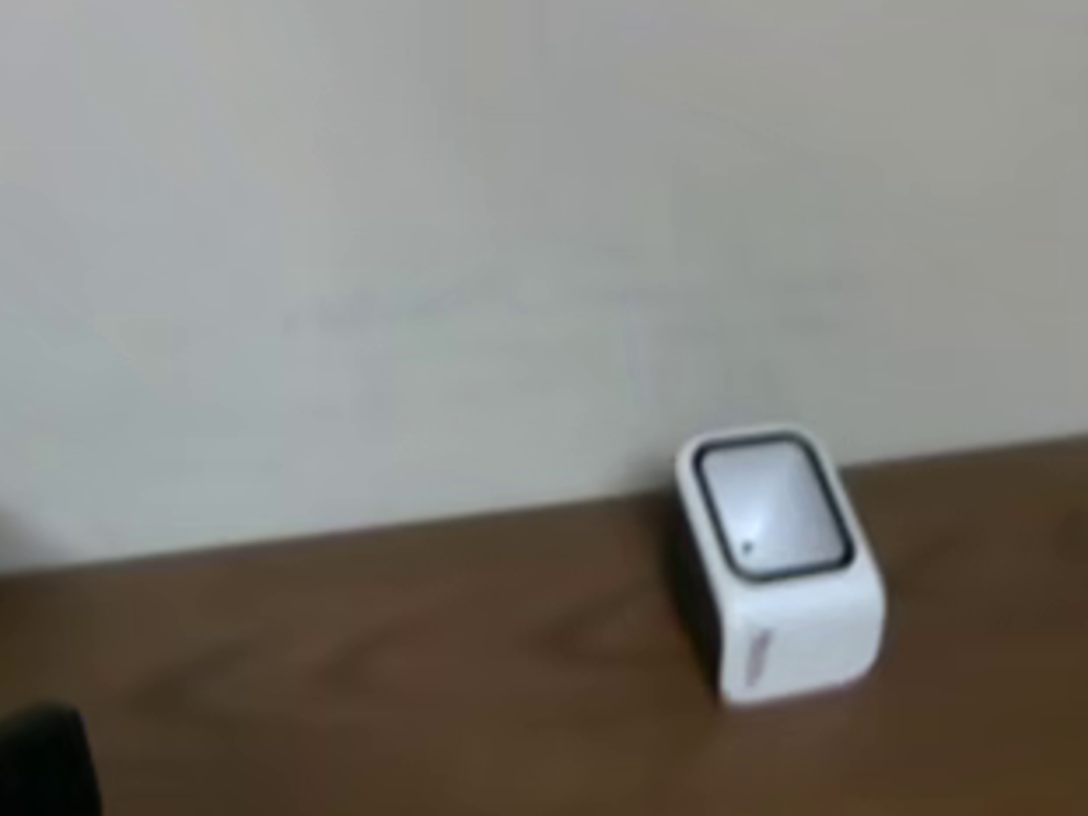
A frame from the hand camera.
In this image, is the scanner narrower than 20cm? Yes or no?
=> Yes
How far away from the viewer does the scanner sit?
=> About 57.1cm
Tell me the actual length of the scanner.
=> About 13.6cm
